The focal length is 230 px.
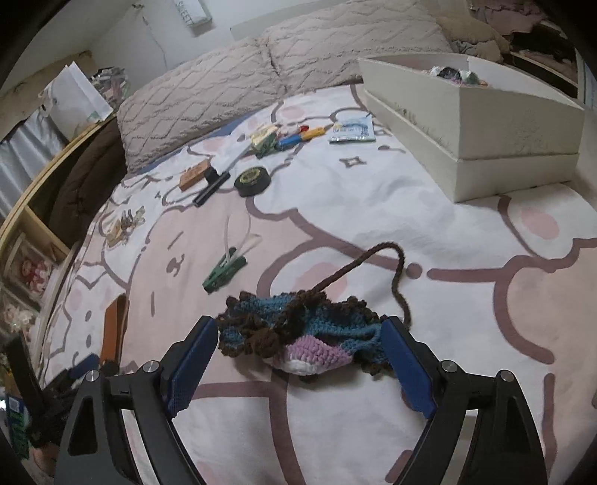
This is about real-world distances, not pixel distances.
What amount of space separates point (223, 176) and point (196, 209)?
0.075 m

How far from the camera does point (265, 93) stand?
1.948 ft

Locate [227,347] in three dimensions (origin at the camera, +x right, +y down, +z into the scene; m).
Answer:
(-0.050, 0.061, 0.143)

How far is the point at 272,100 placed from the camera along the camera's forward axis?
0.601 meters

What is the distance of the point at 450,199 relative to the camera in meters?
0.188

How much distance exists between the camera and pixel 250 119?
467 mm

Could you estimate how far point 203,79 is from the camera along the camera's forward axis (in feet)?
1.858

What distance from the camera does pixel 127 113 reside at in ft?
1.906

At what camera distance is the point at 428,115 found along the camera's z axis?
17.3cm

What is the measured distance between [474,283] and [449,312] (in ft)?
0.102

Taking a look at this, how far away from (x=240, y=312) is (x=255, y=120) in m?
0.473

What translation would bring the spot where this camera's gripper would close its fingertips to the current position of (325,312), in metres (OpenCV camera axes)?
(0.013, -0.005, 0.001)

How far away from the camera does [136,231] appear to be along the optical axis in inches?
14.77

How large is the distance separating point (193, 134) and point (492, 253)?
0.826 metres

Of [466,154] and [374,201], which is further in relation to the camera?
[374,201]

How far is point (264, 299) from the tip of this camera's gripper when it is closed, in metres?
0.034

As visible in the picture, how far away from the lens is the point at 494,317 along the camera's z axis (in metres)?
0.109

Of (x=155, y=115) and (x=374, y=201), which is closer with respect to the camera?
(x=374, y=201)

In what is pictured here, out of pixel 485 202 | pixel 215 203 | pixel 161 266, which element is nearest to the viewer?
pixel 485 202

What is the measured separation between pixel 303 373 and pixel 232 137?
0.531 metres

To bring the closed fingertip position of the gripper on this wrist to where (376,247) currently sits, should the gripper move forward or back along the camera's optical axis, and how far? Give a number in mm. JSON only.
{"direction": "forward", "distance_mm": 48}

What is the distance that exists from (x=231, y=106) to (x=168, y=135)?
0.811 ft

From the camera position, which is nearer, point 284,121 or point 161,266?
point 161,266

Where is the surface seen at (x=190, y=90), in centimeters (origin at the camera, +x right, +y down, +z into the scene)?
(-38.1, -57.7, 57.6)

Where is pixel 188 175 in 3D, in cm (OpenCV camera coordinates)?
(-23.6, -17.2, 42.3)

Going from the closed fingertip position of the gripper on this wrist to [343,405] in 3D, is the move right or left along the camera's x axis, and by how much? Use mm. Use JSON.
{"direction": "right", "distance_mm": 25}

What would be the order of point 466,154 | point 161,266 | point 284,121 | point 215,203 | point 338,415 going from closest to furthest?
point 338,415 < point 466,154 < point 161,266 < point 215,203 < point 284,121
